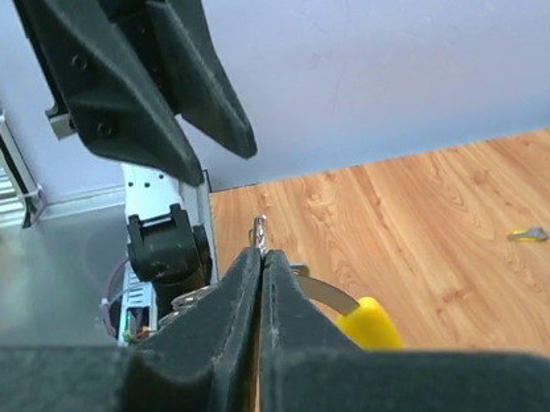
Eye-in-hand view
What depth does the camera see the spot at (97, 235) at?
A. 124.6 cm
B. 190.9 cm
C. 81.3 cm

C. 81.3 cm

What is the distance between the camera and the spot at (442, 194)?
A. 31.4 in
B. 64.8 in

A. 31.4 in

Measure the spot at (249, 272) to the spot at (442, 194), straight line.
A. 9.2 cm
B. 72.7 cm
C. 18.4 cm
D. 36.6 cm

B. 72.7 cm

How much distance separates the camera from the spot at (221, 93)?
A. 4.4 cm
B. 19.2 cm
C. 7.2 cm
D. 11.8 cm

B. 19.2 cm

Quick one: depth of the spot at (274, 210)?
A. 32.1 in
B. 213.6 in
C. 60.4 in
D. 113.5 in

A. 32.1 in

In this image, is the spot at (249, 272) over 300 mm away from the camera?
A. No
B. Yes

A. No

